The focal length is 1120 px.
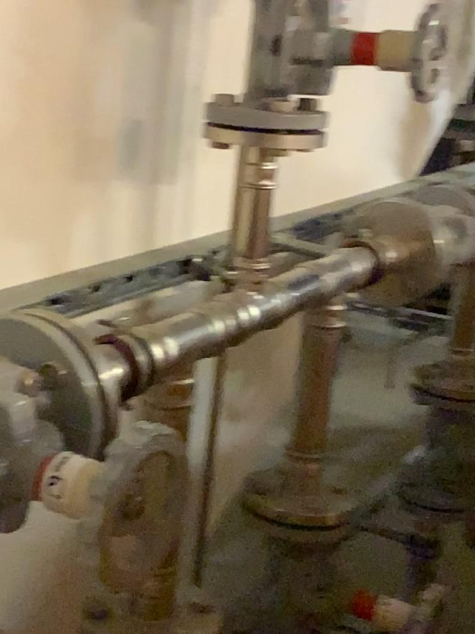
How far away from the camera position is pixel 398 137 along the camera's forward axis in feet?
6.90

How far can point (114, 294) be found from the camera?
121 centimetres

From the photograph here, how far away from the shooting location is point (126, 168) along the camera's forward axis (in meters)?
1.36

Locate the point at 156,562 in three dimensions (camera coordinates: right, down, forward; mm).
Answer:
(-68, 209, 949)

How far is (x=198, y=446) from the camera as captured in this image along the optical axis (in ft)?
4.78

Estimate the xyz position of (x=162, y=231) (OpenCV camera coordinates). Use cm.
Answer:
(-10, -11, 146)

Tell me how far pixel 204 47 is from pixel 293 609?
81cm

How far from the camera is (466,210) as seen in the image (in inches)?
73.0

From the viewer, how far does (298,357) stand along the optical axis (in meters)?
1.85

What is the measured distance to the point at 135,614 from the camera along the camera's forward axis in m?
1.25

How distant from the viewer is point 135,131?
1.36m

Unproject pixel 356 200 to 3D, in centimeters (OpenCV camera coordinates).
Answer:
(19, -19, 185)

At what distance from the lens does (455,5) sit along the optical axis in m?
2.24
